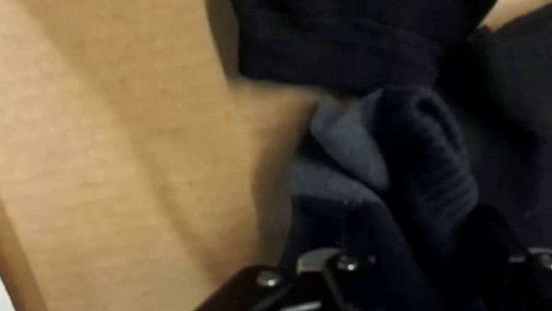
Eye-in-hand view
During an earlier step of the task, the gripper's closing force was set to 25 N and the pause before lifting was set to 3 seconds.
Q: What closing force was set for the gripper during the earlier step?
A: The gripper's closing force was set to 25 N.
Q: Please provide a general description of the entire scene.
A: Dark, soft fabric items, including a ribbed navy piece with greyish-blue patches, lie on a plain brown surface that resembles cardboard. Parts of a dark mechanical gripper with shiny metal fasteners are visible along the bottom edge. The image is somewhat blurred.
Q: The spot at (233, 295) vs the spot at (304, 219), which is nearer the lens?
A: the spot at (233, 295)
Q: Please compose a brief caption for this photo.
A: A robotic gripper is positioned close to dark fabric items on a brown surface.
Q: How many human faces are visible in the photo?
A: There are zero human faces visible in the photo.
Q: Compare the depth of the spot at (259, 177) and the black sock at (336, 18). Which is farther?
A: the spot at (259, 177)
